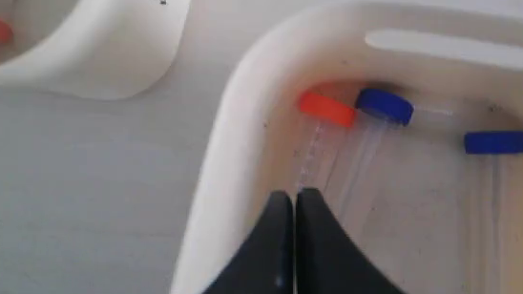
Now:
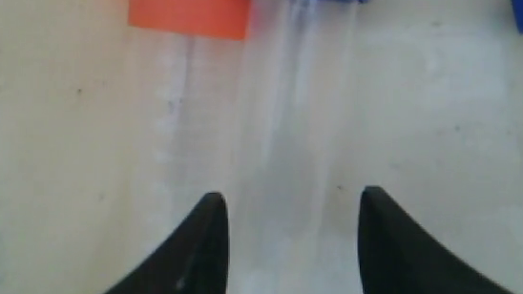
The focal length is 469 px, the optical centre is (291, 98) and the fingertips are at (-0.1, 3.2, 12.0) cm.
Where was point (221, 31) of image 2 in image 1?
[341, 122]
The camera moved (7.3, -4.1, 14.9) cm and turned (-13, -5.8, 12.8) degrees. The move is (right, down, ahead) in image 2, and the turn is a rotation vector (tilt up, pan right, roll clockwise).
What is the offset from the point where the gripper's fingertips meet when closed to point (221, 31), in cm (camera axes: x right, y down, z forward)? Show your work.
In image 1: (341, 122)
Lens distortion: small
Without the rotation = (341, 122) rotated by (13, 5.8, -12.8) degrees = (383, -3)
Parallax in x = 383 - 221 = 162 px
Pixels from centre = 383 - 291 = 92 px
Depth = (focal length * move right - pixels from centre * move ahead) / parallax = (469 * 7.3 - 92 * 14.9) / 162 = (3423.7 - 1370.8) / 162 = 2052.9 / 162 = 12.7 cm
Right of the camera = (x - centre x) * depth / focal length = (221 - 291) * 12.7 / 469 = -1.9 cm
Down from the camera = (y - centre y) * depth / focal length = (31 - 98) * 12.7 / 469 = -1.8 cm
From the fingertips = (right, down, depth) - fingertips = (-1.9, -1.8, 12.7) - (-0.1, 3.2, 12.0) = (-1.8, -5.0, 0.7) cm
Between the fingers? no
